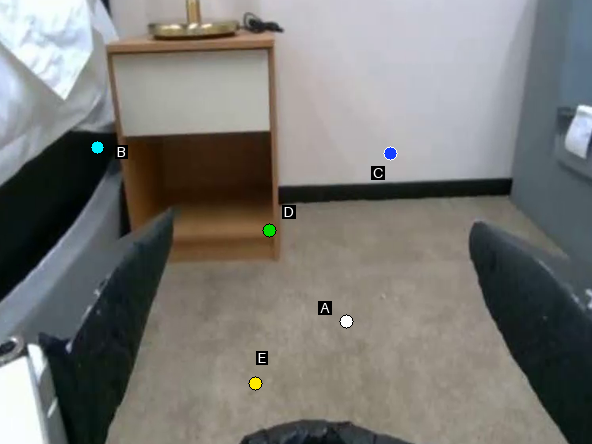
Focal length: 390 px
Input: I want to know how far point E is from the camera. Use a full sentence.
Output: The picture puts point E at a depth of 0.719 meters.
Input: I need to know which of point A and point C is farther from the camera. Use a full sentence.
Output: In this photo, of point A and point C, the more distant one is point C.
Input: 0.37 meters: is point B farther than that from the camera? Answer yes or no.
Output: yes
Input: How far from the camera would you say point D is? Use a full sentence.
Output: By my estimate, point D is 1.058 meters from the camera.
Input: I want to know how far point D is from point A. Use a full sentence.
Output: The distance of point D from point A is about 0.308 meters.
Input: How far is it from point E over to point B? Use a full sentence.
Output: The vector from point E to point B has a length of 0.586 meters.
